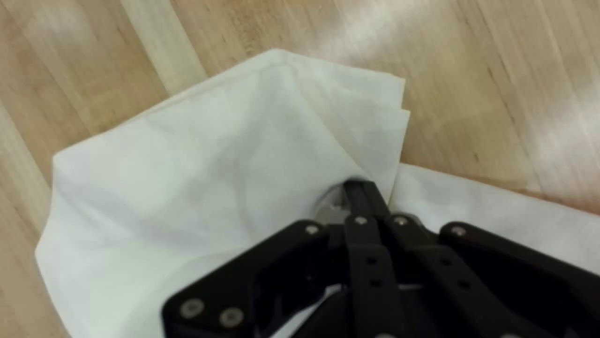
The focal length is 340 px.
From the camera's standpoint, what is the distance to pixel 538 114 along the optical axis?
16.9cm

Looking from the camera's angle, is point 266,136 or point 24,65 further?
point 24,65

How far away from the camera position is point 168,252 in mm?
200

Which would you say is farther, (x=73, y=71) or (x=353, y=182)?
(x=73, y=71)

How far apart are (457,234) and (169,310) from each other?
91mm

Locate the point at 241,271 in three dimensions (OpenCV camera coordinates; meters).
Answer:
(-0.017, 0.029, 0.097)

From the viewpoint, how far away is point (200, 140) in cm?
19.1

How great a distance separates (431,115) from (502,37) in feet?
0.157

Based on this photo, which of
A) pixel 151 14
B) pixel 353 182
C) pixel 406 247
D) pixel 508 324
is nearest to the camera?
pixel 508 324

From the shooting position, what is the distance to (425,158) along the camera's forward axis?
0.182 meters

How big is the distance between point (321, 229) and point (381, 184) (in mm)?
67

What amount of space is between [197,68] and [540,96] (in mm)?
179

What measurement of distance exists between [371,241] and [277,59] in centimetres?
11.3

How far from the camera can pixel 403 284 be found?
0.331 ft

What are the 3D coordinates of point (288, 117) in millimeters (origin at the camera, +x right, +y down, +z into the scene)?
(-6, -26, 176)

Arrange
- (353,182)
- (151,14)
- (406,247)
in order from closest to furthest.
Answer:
(406,247), (353,182), (151,14)

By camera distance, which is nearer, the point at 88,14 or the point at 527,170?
the point at 527,170

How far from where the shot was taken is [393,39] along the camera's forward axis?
0.575ft

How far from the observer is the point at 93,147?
0.197 metres

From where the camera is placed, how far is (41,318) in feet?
0.796

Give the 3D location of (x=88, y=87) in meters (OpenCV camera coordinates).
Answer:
(-0.128, -0.050, 0.209)

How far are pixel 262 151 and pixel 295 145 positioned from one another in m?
0.019

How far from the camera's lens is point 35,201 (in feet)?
0.750
